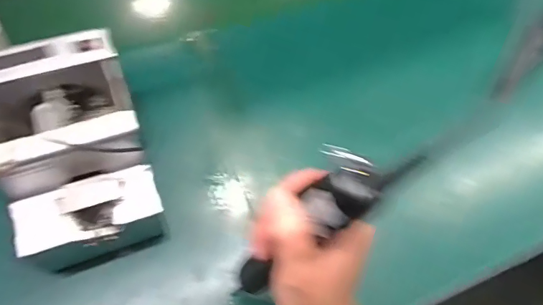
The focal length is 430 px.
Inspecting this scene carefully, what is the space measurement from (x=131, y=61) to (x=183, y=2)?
0.20m

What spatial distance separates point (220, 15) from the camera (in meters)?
0.83

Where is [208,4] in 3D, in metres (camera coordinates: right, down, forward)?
(-0.121, -0.285, 0.806)

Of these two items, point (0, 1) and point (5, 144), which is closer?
point (5, 144)

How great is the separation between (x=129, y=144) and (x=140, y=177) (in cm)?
3.9

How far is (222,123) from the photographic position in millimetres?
858

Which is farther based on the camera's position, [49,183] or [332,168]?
[332,168]

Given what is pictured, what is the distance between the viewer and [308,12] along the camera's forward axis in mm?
874

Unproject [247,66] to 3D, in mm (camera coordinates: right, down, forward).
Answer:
(-49, -179, 871)

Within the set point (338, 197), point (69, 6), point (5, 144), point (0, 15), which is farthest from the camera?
point (69, 6)

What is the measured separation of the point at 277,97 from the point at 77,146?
57.9cm

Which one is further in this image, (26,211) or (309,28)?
(309,28)

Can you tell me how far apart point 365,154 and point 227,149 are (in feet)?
0.95

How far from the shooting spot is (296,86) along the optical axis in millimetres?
901

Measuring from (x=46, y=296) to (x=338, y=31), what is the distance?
0.70m

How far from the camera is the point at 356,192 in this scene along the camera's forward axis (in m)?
0.26

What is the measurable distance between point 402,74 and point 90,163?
66.1 cm

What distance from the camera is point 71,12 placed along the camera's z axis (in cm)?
65.6

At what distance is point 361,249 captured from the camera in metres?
0.30

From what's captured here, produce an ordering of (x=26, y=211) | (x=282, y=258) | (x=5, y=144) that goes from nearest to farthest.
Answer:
(x=282, y=258) → (x=5, y=144) → (x=26, y=211)

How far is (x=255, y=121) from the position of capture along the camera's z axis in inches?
35.04

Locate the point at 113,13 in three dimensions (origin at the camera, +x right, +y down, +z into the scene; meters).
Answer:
(-0.265, -0.235, 0.701)

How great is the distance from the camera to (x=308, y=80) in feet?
2.96
